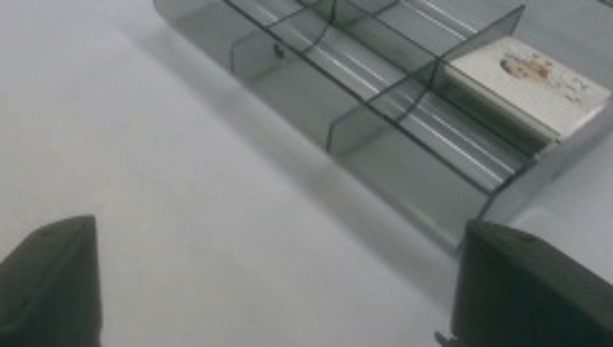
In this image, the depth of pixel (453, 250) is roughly 20.4 cm.
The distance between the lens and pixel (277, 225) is 20.3 cm.
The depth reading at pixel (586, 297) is 7.7 cm.
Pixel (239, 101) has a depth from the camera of 24.3 cm.
